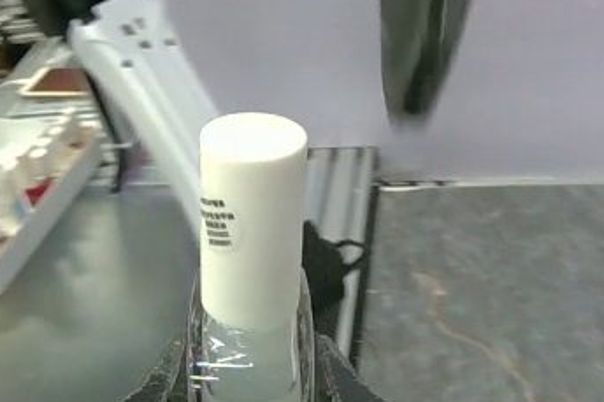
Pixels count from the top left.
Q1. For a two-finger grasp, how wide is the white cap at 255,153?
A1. Approximately 1.4 centimetres.

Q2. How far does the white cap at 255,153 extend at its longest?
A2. Approximately 3.3 centimetres.

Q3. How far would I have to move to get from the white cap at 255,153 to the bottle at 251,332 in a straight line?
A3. Approximately 3.0 centimetres.

